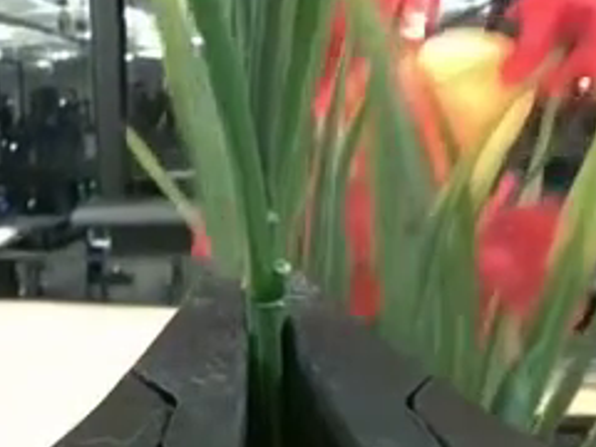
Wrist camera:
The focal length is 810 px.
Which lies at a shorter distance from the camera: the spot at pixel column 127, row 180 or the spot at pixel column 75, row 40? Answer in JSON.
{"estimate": "spot at pixel column 127, row 180"}

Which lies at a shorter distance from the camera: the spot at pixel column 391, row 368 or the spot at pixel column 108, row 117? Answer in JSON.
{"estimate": "spot at pixel column 391, row 368"}

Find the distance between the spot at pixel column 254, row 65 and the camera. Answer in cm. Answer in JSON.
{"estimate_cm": 9.3}

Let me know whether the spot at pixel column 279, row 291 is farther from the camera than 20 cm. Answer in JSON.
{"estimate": false}

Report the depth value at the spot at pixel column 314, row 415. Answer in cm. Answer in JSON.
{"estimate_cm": 7.8}

